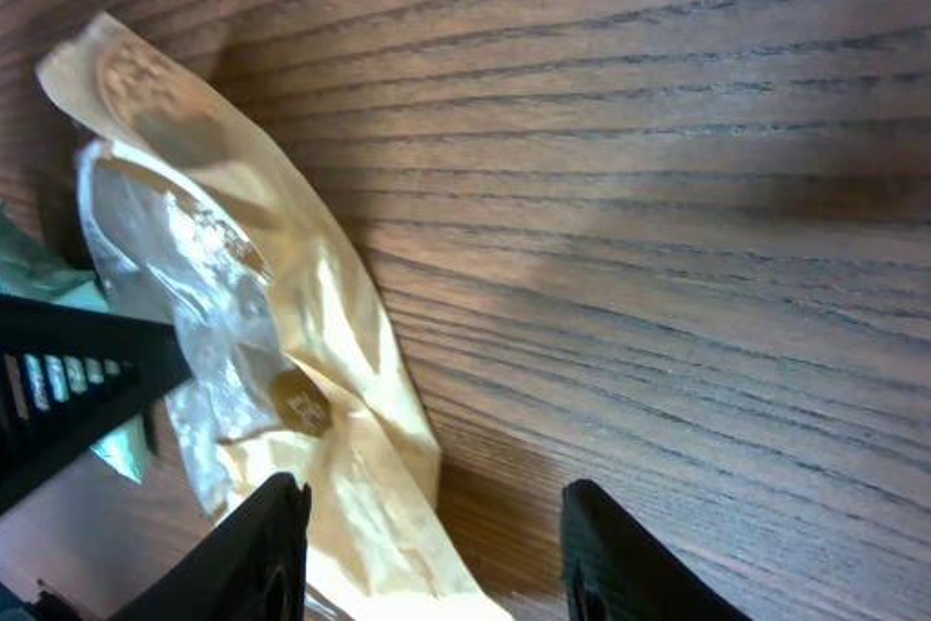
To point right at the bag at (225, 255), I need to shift 0.064 metres to the left and 0.011 metres up.
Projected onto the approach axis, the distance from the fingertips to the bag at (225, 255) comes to 0.084 metres.
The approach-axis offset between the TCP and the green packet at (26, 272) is 0.138 metres.
